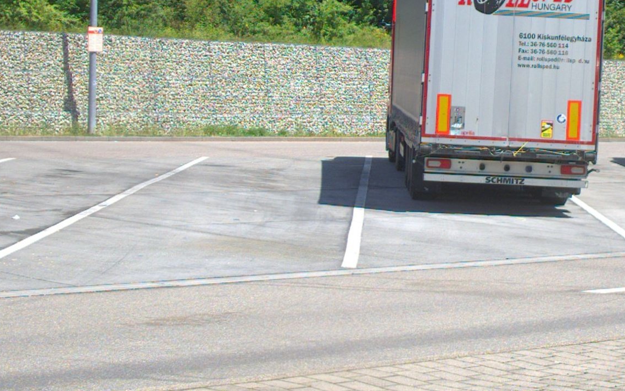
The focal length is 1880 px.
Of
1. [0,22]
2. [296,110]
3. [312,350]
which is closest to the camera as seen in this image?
[312,350]

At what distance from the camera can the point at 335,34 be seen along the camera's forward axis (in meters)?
57.9

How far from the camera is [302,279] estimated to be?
703 inches

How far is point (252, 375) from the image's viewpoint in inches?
423

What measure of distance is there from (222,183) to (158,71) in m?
19.4

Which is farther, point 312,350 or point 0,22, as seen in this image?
point 0,22

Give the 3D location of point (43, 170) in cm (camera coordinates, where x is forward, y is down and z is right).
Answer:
(3287, -44, -466)

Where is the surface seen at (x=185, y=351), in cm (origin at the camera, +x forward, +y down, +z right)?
(1189, 97, -80)

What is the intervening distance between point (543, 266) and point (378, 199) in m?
9.53

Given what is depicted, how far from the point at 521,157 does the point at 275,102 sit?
76.8 feet

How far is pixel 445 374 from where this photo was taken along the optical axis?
996cm

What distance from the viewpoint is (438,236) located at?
901 inches

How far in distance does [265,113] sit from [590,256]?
31920 mm

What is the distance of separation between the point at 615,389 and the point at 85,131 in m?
37.9

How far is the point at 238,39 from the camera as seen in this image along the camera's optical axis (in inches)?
2150

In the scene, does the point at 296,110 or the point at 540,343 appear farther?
the point at 296,110

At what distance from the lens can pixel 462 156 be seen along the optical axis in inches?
1125

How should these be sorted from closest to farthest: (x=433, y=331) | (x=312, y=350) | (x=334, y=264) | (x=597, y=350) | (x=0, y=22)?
(x=597, y=350)
(x=312, y=350)
(x=433, y=331)
(x=334, y=264)
(x=0, y=22)

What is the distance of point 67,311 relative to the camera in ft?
48.0

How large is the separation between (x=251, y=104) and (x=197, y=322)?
3863cm

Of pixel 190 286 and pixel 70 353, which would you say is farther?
pixel 190 286

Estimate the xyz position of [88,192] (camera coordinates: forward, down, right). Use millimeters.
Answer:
(27651, -40, -3274)

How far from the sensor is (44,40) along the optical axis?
4794cm
